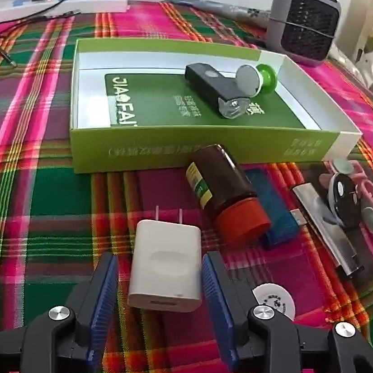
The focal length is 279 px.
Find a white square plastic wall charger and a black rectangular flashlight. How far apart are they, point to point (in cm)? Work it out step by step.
White square plastic wall charger: at (166, 271), depth ≈ 11.8 cm
Black rectangular flashlight: at (215, 86), depth ≈ 21.9 cm
Gap across the image ≈ 12.9 cm
Depth gap = 21.9 − 11.8 = 10.1 cm
Distance = √(gap across the image² + depth gap²) = √(12.9² + 10.1²) = 16.4 cm
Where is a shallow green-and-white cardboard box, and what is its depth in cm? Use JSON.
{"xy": [151, 150], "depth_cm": 16.6}
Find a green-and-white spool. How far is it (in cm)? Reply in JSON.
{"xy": [256, 79], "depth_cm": 23.7}
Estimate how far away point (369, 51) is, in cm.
47.2
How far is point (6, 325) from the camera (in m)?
0.108
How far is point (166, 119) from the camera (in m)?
0.214
